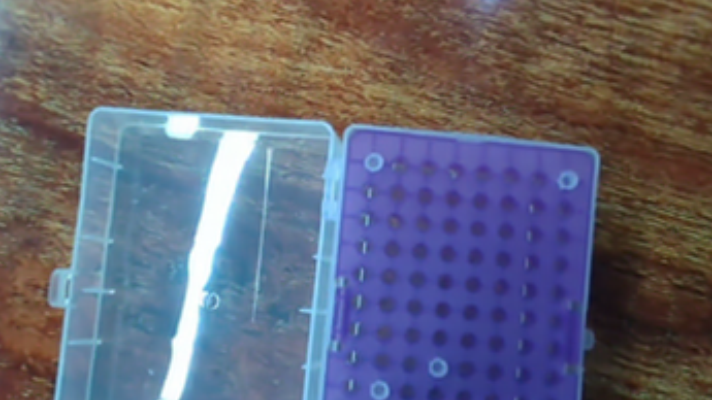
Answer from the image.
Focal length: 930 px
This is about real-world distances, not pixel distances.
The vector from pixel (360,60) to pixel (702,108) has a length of 0.128m.
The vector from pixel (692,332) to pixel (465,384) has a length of 0.102m.
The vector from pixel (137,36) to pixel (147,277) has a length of 0.089m.
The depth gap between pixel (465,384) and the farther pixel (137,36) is 0.055m.
